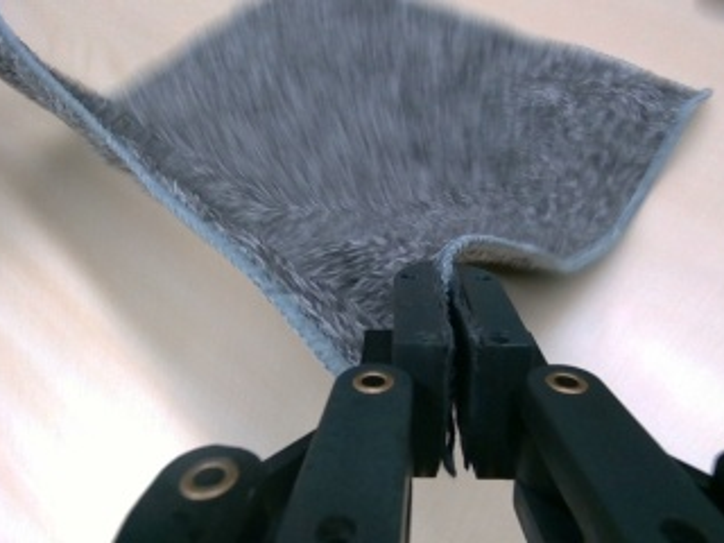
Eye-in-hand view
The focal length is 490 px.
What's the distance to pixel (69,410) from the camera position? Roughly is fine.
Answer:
197 millimeters
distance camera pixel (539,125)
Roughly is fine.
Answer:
233 millimeters
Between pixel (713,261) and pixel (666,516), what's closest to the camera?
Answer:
pixel (666,516)
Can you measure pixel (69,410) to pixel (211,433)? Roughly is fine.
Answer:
60 millimeters
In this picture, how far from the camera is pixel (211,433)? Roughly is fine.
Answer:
183 millimeters
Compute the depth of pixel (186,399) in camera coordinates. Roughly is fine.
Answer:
192 millimeters
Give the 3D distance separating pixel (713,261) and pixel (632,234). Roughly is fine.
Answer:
32 millimeters
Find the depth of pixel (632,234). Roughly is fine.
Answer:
199 millimeters
